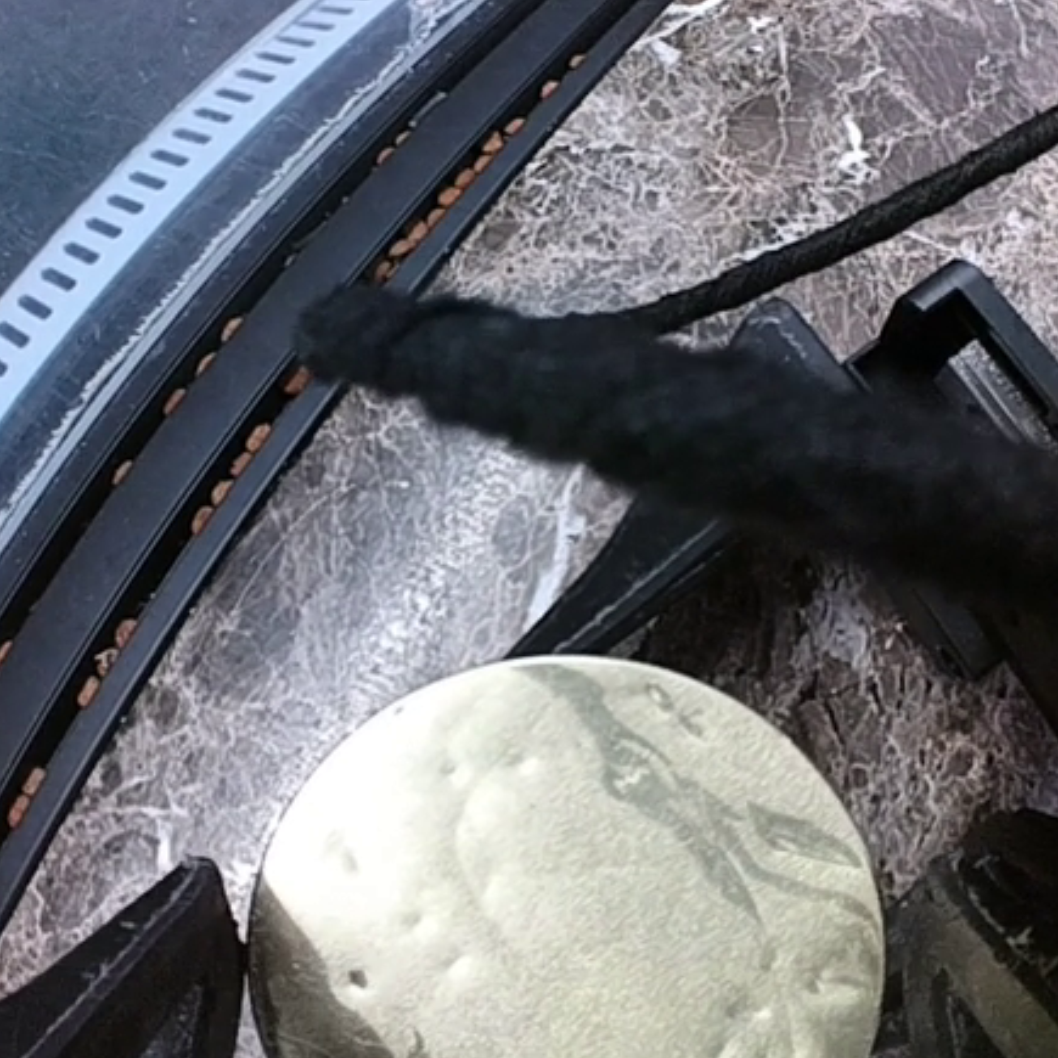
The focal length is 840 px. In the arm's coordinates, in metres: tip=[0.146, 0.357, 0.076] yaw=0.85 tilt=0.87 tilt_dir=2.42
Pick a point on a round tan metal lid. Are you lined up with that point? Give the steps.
Round tan metal lid: at (560, 862)
Where the gripper would land if it went straight down: (570, 915)
Gap right in the image ≈ -0.001 m
Gap up in the image ≈ 0.007 m
Image right, in the arm's axes = (cos(yaw), sin(yaw)) = (cos(0.85), sin(0.85)) = (0.660, 0.751)
Image up, in the arm's axes = (-sin(yaw), cos(yaw)) = (-0.751, 0.660)
Move = gap right × image right + gap up × image up = -0.001 × (0.660, 0.751) + 0.007 × (-0.751, 0.660) = (-0.006, 0.004) m
New position = tip + move = (0.146, 0.357) + (-0.006, 0.004) = (0.140, 0.361) m
Distance to move = √((-0.006)² + 0.004²) = 0.007 m
Lined up (within 0.02 m)? 0.007 < 0.02, so yes
